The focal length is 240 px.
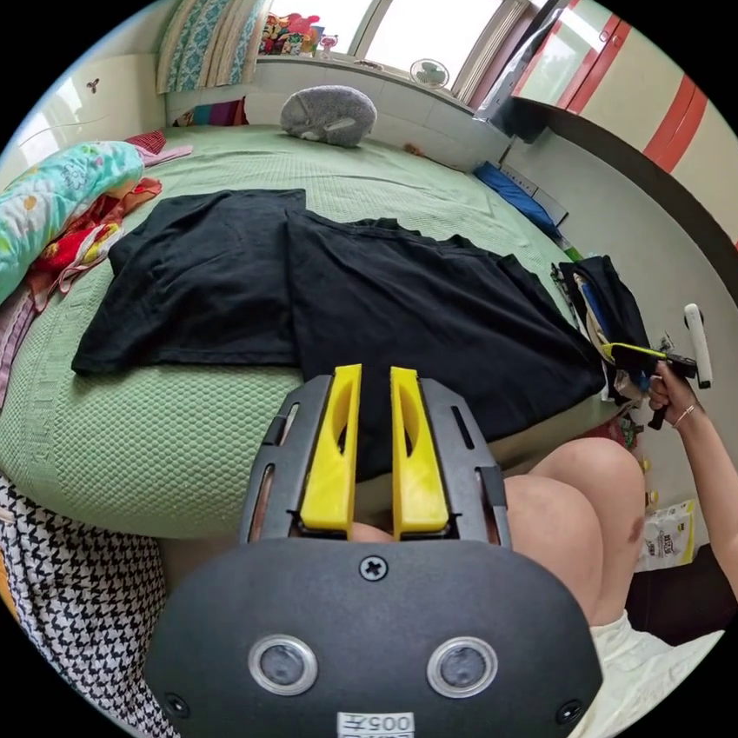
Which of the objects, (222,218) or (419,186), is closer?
(222,218)

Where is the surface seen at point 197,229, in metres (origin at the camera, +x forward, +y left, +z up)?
(0.279, 0.255, 0.211)

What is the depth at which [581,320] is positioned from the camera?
48.3cm

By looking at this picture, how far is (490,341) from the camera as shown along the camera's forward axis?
1.121ft

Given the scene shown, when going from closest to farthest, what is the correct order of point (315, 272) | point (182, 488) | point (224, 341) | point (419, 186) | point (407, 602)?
point (407, 602), point (182, 488), point (224, 341), point (315, 272), point (419, 186)

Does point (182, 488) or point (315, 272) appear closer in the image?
point (182, 488)

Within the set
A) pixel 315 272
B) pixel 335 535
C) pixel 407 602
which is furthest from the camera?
pixel 315 272

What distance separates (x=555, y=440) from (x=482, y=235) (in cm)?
55.1

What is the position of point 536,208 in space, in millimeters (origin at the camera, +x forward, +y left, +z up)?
(1020, -939, 937)

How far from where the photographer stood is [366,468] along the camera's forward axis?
21.2cm

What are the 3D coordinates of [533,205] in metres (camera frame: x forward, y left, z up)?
(1.032, -0.929, 0.960)

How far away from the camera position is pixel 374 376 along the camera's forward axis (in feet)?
0.859

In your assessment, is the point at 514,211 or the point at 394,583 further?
the point at 514,211

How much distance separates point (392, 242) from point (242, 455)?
1.286 feet

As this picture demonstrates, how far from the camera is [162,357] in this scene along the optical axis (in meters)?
0.200

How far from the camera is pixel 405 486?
0.228ft

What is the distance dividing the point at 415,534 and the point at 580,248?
1.657 m

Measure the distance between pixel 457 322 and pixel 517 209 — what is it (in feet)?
4.361

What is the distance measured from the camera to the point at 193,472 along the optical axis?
0.574 ft

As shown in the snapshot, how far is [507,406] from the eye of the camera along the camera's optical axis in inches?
11.69

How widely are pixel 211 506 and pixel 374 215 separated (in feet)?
1.766

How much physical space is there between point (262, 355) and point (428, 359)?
190mm

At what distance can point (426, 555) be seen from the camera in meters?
0.046
